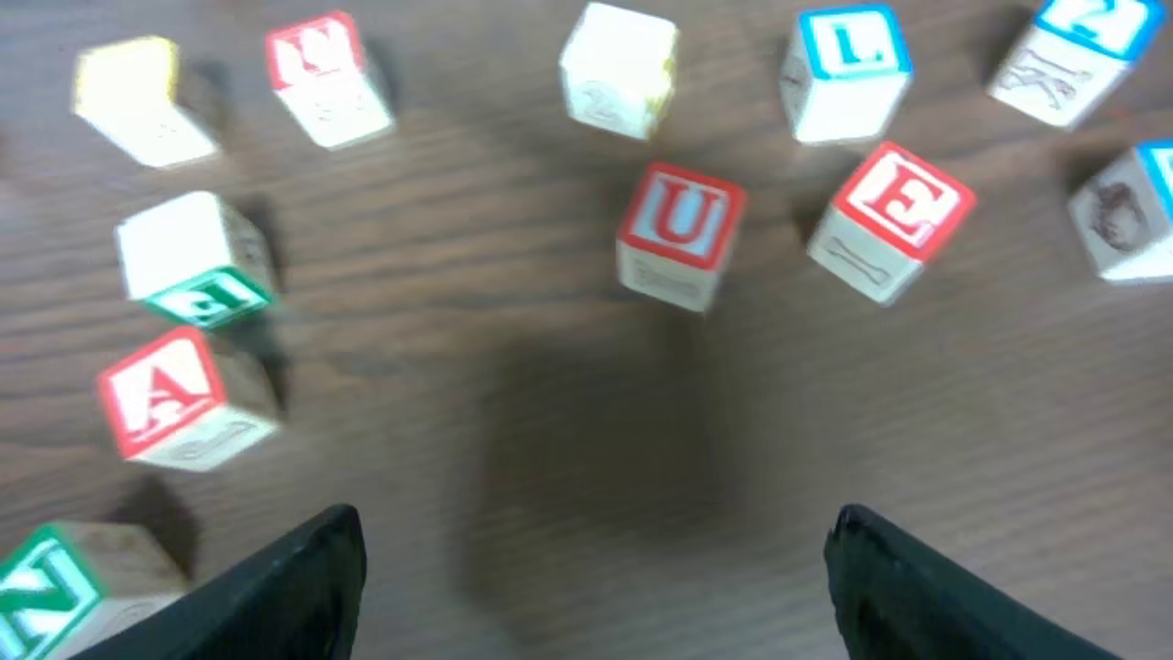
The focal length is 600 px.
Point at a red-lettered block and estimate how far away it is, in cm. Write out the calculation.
Pixel: (679, 231)
Opposite edges: (656, 298), (697, 174)
Size in pixels = √((697 − 656)² + (298 − 174)²) = 131 px
Actual size ≈ 4.0 cm
Depth = focal length × actual size ÷ size in pixels = 600 × 4.0 ÷ 131 = 18.3 cm
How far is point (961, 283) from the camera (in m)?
0.191
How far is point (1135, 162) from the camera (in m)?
0.171
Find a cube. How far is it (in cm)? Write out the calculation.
Pixel: (902, 204)
Opposite edges: (847, 281), (930, 165)
Size in pixels = √((930 − 847)² + (281 − 165)²) = 143 px
Actual size ≈ 4.0 cm
Depth = focal length × actual size ÷ size in pixels = 600 × 4.0 ÷ 143 = 16.8 cm
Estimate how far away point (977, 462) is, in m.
0.172
